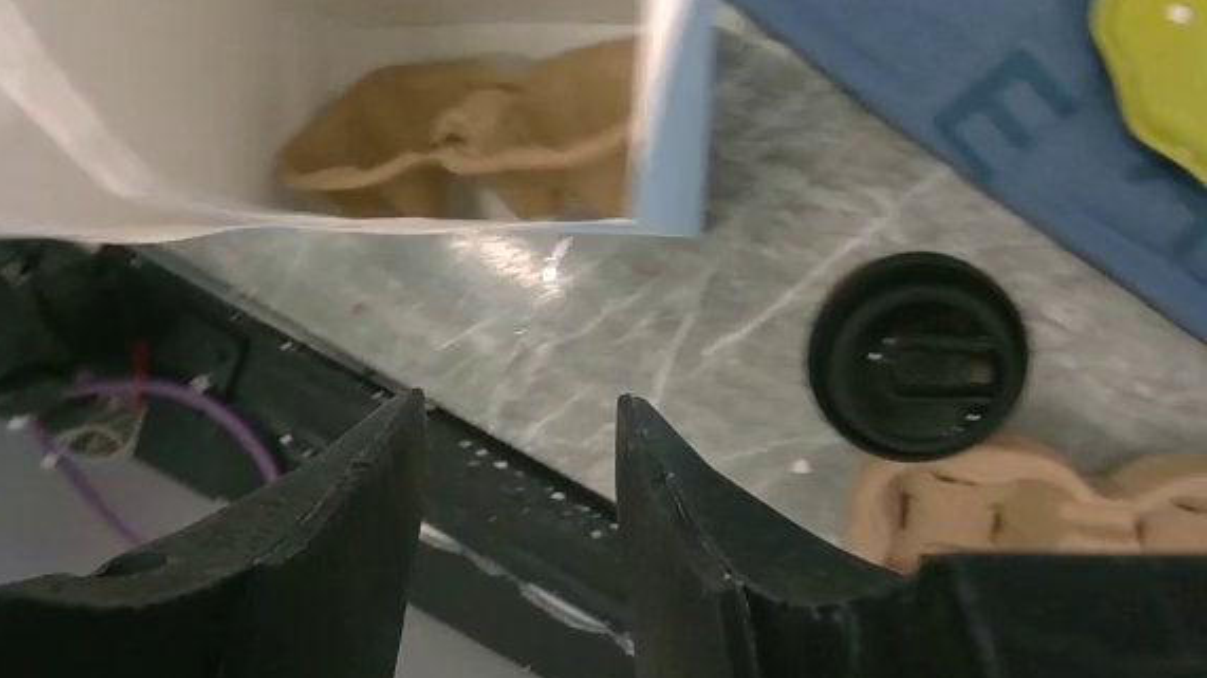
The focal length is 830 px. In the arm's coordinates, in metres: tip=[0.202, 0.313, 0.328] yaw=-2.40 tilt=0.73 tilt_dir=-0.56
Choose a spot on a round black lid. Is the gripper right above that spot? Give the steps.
Round black lid: at (918, 345)
Going straight down, the gripper lands at: (684, 250)
Offset right in the picture ≈ 0.103 m
Offset up in the picture ≈ -0.027 m
Picture right, in the arm's axes = (cos(yaw), sin(yaw)) = (cos(-2.40), sin(-2.40)) = (-0.737, -0.675)
Picture up, in the arm's axes = (-sin(yaw), cos(yaw)) = (0.675, -0.737)
Move = offset right × picture right + offset up × picture up = 0.103 × (-0.737, -0.675) + (-0.027) × (0.675, -0.737) = (-0.094, -0.050) m
New position = tip + move = (0.202, 0.313) + (-0.094, -0.050) = (0.108, 0.263) m
Distance to move = √((-0.094)² + (-0.050)²) = 0.106 m
Lined up (within 0.02 m)? 0.106 ≥ 0.02, so no
